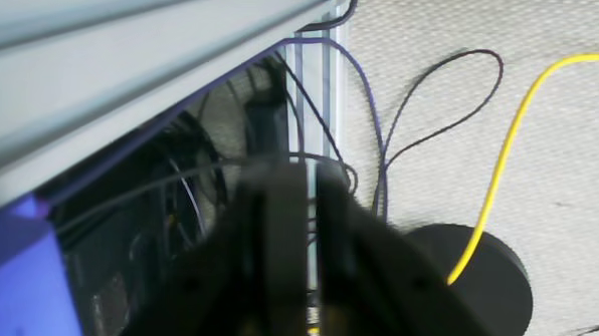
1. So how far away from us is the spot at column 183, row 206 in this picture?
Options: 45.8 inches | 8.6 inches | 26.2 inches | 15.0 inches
26.2 inches
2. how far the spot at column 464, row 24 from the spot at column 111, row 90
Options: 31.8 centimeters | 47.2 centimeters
47.2 centimeters
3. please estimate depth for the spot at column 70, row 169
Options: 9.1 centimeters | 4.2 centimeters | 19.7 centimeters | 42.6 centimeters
19.7 centimeters
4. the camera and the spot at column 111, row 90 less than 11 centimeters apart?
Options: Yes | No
No
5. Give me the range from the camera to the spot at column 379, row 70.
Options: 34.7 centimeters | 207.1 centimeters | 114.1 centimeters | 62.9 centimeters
62.9 centimeters
